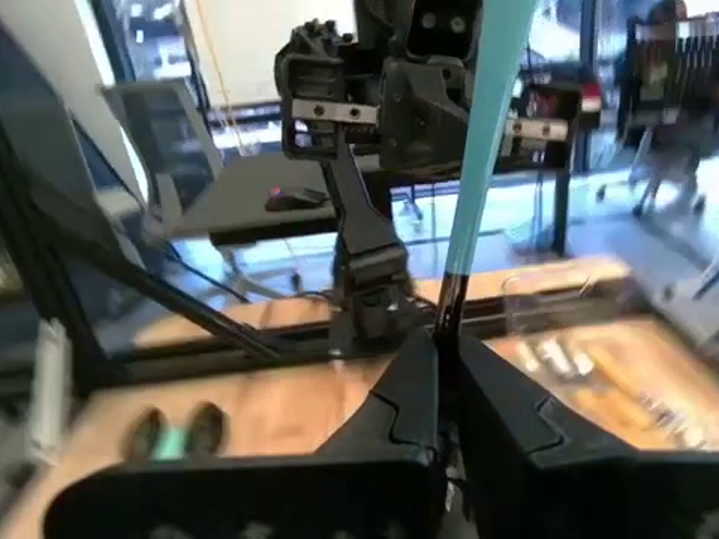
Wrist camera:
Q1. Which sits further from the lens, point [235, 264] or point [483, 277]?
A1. point [235, 264]

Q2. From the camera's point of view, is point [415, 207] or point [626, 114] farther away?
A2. point [415, 207]

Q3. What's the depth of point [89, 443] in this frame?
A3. 0.56 metres

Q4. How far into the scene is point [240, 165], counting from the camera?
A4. 1.42 metres

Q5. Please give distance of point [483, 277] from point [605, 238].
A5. 2.42 metres

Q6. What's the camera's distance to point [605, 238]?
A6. 2.79 metres

